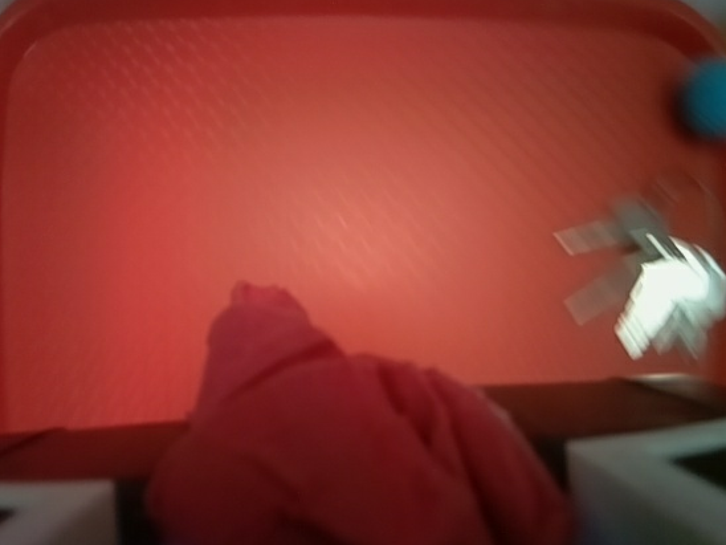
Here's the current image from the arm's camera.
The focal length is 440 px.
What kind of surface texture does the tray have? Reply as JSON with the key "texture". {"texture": "fine woven-looking pattern"}
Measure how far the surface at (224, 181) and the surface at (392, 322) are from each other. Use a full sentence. The distance from the surface at (224, 181) to the surface at (392, 322) is 4.4 inches.
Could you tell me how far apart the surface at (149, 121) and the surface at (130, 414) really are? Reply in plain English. Straight-line distance, the surface at (149, 121) to the surface at (130, 414): 6.0 inches.
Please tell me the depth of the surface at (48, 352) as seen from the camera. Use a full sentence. The distance from the camera to the surface at (48, 352) is 8.4 inches.
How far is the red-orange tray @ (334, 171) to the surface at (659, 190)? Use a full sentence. The distance from the red-orange tray @ (334, 171) to the surface at (659, 190) is 6.8 inches.
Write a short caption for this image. Red cloth and keys at a red tray
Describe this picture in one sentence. A blurry view from a gripper shows a bunched red cloth in front of a red tray, with a set of keys and part of a blue object on the tray's right side.
